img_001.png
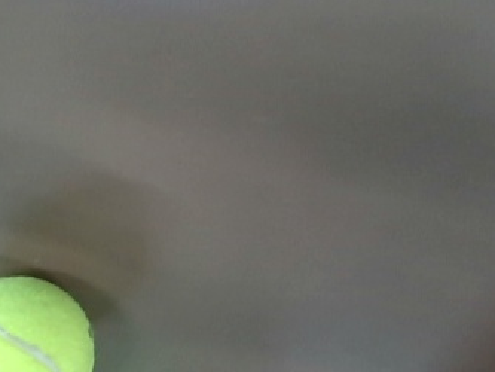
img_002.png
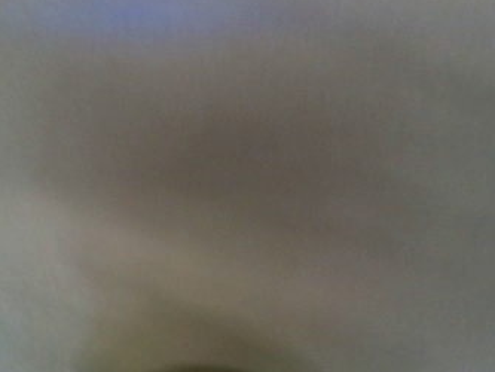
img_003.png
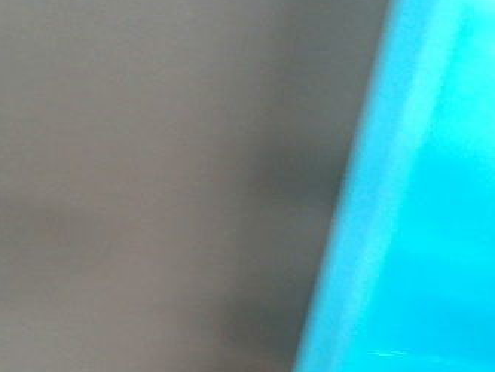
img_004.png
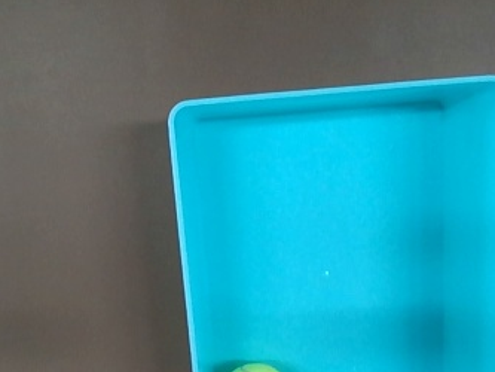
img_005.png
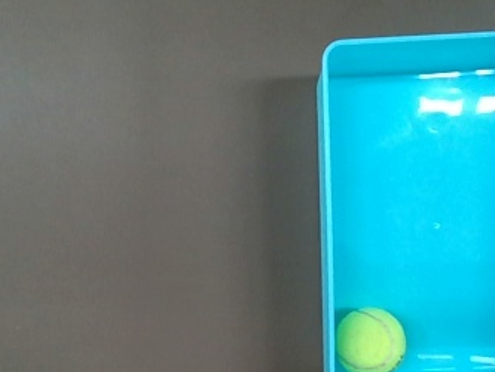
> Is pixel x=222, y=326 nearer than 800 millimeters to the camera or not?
yep
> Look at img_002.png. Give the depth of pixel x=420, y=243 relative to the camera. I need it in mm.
approximately 121 millimeters
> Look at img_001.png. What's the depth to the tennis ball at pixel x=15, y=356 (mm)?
approximately 214 millimeters
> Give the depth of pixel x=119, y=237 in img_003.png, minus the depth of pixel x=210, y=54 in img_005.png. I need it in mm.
-229 millimeters
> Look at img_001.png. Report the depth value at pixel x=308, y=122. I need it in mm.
approximately 216 millimeters
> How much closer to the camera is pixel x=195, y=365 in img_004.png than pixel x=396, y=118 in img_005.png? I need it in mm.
136 millimeters
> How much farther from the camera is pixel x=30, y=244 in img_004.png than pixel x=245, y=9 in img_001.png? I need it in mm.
319 millimeters
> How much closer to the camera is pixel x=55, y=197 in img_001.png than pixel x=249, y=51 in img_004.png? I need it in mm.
276 millimeters
